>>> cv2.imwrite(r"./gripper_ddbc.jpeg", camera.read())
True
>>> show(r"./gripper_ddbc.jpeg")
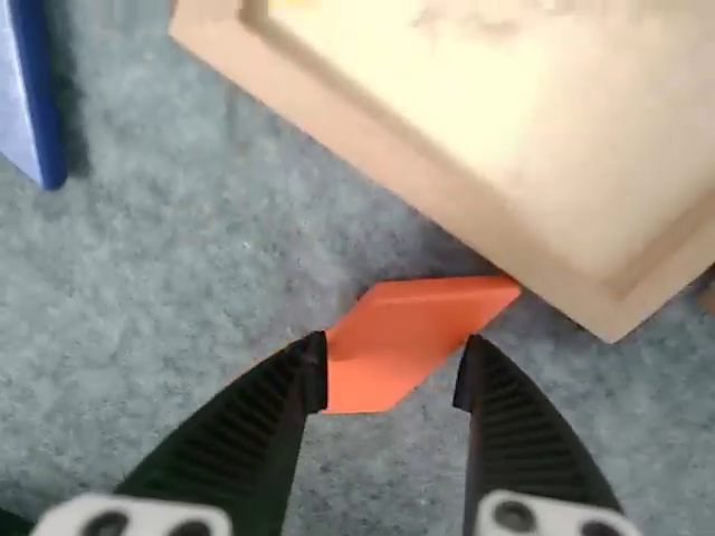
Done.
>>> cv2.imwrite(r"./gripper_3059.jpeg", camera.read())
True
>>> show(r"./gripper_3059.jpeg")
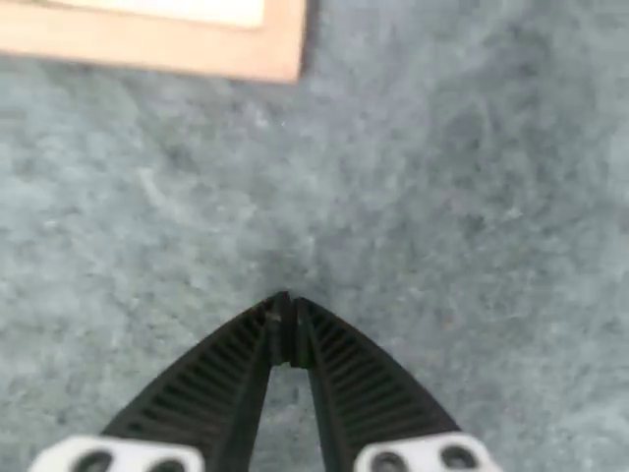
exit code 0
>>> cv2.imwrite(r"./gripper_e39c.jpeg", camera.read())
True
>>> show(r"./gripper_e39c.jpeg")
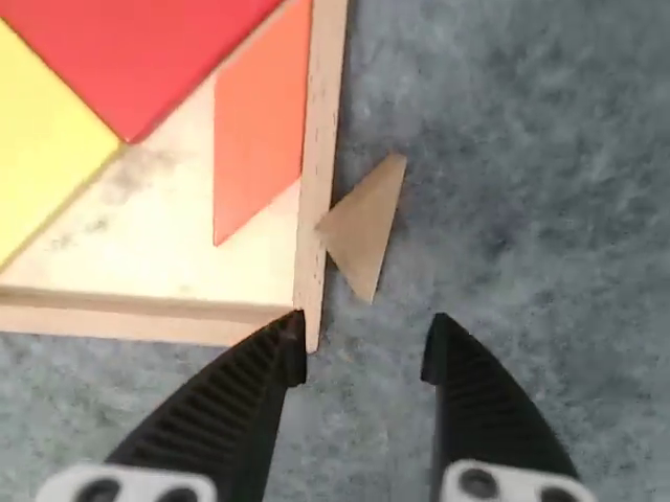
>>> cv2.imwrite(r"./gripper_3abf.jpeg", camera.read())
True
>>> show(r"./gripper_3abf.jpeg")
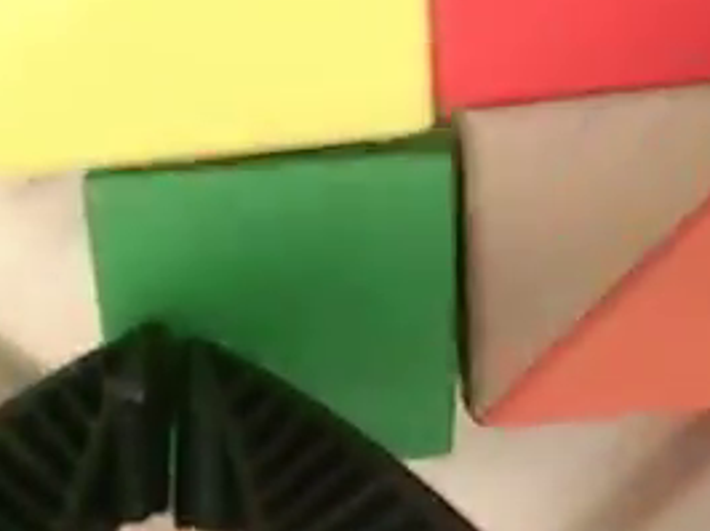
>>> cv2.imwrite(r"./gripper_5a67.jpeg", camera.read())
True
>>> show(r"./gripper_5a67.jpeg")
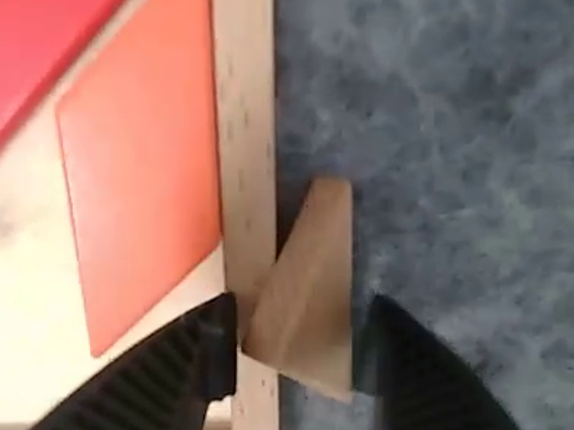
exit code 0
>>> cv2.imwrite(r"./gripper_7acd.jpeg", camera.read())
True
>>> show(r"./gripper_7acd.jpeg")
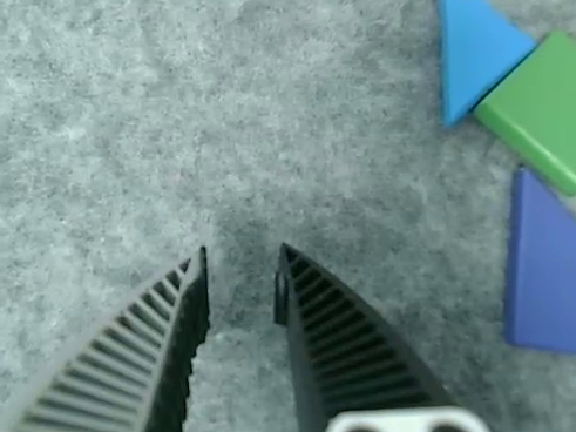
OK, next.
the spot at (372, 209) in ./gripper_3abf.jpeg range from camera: 4.5 inches
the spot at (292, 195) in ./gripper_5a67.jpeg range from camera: 4.7 inches
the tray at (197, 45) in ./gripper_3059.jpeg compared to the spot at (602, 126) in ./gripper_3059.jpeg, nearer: The tray at (197, 45) in ./gripper_3059.jpeg
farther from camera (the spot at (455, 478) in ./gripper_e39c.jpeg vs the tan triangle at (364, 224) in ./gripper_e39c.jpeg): The tan triangle at (364, 224) in ./gripper_e39c.jpeg
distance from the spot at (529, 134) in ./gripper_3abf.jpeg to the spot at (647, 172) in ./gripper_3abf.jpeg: 0.5 inches
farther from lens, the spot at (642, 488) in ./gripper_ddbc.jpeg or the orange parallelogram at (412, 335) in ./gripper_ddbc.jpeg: The spot at (642, 488) in ./gripper_ddbc.jpeg
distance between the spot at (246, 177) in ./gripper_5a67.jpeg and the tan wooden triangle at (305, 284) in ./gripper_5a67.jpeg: 0.8 inches
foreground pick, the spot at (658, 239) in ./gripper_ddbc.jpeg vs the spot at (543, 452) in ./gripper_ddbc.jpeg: The spot at (543, 452) in ./gripper_ddbc.jpeg
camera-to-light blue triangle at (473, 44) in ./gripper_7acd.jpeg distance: 6.1 inches
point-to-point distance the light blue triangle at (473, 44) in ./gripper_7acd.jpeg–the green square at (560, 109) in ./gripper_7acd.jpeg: 1.2 inches
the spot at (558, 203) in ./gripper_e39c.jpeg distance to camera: 5.9 inches
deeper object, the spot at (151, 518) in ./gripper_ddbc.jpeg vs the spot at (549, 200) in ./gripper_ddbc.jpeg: The spot at (549, 200) in ./gripper_ddbc.jpeg
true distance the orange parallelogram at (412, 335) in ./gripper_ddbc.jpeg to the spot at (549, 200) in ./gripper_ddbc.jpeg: 1.7 inches
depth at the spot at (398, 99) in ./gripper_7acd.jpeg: 6.3 inches
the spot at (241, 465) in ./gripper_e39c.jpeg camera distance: 3.2 inches
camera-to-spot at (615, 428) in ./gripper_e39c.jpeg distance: 6.9 inches
